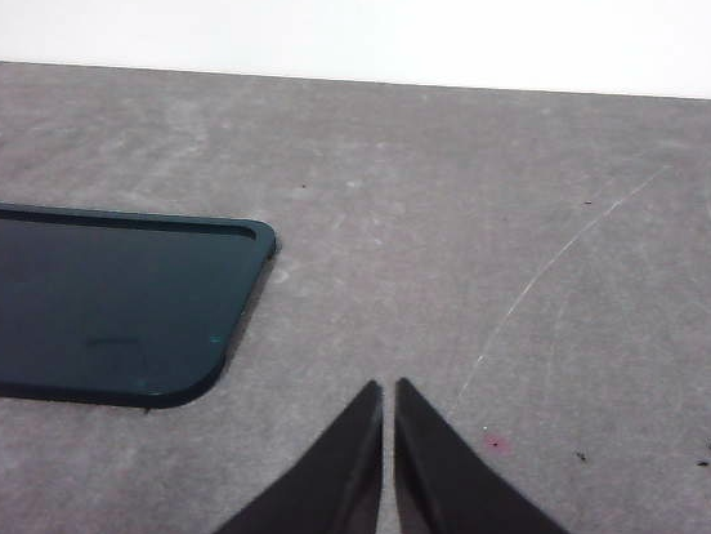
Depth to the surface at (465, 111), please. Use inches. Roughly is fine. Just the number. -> 25
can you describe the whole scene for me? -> a dark, shallow tray with rounded corners sits at the left, partly out of frame, on a mottled grey-brown surface. the surface has a long pale scratch, a small pink mark and a few dark specks, with a plain white area behind it. two dark gripper fingers poke in at the bottom, with nothing held between them.
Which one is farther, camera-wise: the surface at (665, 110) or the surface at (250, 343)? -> surface at (665, 110)
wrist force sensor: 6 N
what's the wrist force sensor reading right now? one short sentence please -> the wrist force sensor reads 6 N.
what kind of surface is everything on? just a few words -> a worn, mottled grey-brown surface
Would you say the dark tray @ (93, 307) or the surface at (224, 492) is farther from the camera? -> dark tray @ (93, 307)
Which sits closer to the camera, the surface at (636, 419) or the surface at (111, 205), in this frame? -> surface at (636, 419)
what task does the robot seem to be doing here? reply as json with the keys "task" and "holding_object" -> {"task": "unclear, the gripper is just over the surface near a dark tray", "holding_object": false}
